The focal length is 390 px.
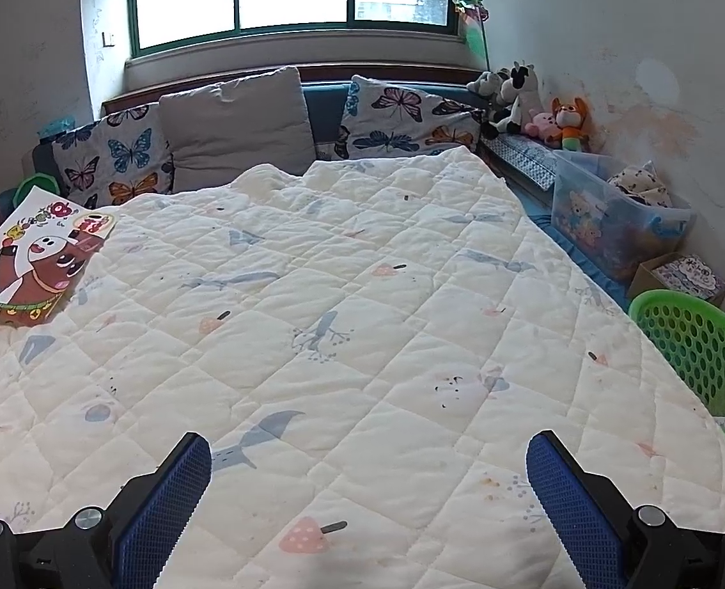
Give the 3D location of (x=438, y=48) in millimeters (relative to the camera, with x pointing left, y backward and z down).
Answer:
(-454, -2024, -1503)

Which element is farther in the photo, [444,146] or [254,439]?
[444,146]

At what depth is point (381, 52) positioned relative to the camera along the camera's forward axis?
200.3 centimetres

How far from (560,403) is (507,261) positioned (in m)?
0.197

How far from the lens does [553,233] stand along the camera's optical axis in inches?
45.17

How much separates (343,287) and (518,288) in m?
0.175

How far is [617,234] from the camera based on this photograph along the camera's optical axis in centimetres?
89.9

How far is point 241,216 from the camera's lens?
500 millimetres

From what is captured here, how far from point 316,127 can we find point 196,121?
1.638 feet

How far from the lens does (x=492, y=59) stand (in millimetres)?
1748

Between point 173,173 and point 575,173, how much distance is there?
148.4 cm

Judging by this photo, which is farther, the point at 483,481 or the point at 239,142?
the point at 239,142

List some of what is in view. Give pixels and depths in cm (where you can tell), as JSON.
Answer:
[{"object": "cardboard box", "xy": [681, 274], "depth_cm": 81.8}, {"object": "clear storage bin", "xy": [610, 217]}, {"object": "cartoon picture sheet", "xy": [41, 255], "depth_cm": 40.1}]

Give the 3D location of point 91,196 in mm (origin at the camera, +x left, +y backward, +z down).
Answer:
(1125, -1327, -434)

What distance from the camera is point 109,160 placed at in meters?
1.319

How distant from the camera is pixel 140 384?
273 mm

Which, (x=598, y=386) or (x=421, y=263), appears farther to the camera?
(x=421, y=263)

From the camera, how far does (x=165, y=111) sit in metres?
1.342
